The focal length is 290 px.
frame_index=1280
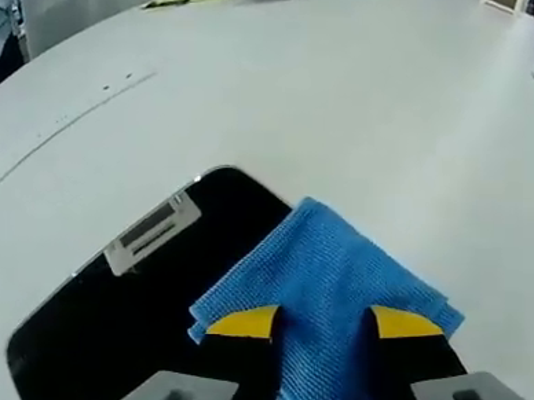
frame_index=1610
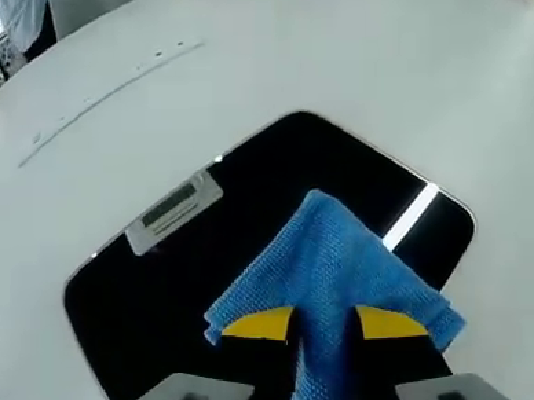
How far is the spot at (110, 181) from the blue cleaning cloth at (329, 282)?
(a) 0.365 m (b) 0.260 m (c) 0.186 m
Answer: c
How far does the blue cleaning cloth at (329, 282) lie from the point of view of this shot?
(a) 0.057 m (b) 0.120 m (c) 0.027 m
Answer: b
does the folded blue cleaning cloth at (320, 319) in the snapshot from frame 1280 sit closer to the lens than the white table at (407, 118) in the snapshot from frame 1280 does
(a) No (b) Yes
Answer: b
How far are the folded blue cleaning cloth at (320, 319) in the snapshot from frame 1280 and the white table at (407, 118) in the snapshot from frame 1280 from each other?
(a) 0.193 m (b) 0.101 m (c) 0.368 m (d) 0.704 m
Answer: a
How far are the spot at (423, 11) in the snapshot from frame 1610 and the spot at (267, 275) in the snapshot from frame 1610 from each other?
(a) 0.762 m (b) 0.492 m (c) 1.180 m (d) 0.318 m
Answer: b
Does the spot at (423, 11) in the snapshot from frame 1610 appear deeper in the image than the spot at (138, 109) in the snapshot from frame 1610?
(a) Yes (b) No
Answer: a
